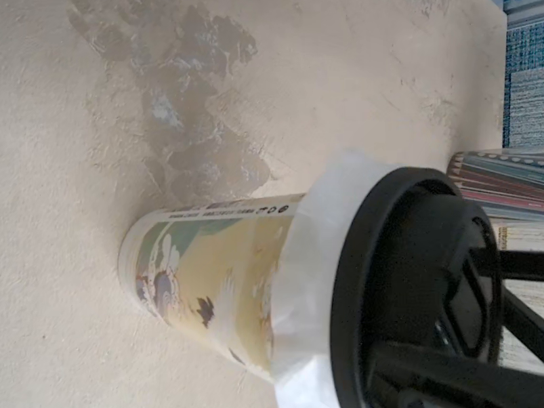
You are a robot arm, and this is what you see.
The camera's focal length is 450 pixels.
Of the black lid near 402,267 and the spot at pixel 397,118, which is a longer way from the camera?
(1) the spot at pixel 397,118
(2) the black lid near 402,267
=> (1)
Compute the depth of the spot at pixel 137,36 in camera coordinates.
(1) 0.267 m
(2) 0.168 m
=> (1)
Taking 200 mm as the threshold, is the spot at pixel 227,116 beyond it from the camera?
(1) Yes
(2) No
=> (1)
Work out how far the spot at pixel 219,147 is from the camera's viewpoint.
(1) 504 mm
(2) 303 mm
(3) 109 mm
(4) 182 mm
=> (2)
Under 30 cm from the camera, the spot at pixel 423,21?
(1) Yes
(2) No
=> (2)
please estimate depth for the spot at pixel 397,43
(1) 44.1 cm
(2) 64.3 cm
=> (1)
